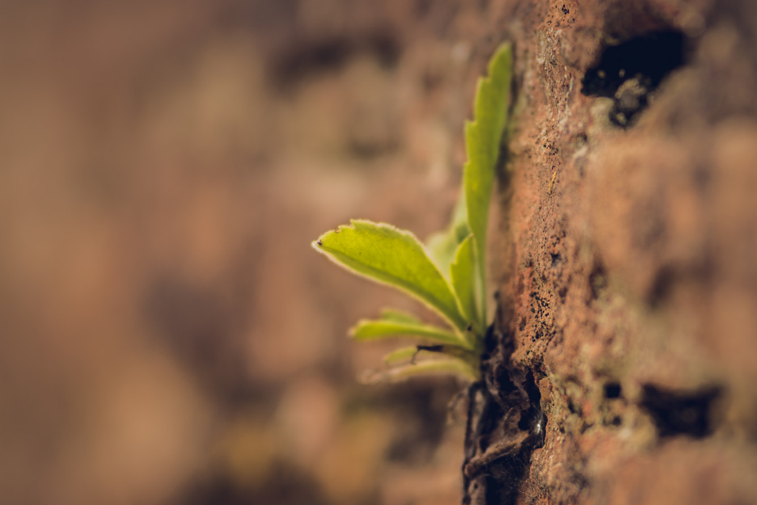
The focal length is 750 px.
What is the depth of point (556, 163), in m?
0.119
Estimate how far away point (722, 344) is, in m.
0.125
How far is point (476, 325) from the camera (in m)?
0.139
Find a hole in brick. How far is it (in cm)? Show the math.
Pixel: (635, 71)
Opposite edges: (587, 96), (681, 33)
Span in pixels = √((681 − 587)² + (96 − 33)²) = 113 px
True span ≈ 1.9 cm
Depth = focal length × true span ÷ span in pixels = 750 × 1.9 ÷ 113 = 12.6 cm
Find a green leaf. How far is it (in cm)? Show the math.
Pixel: (485, 148)
Opposite edges: (478, 320), (503, 43)
Span in pixels = √((503 − 478)² + (320 − 43)²) = 278 px
True span ≈ 4.8 cm
Depth = focal length × true span ÷ span in pixels = 750 × 4.8 ÷ 278 = 12.9 cm
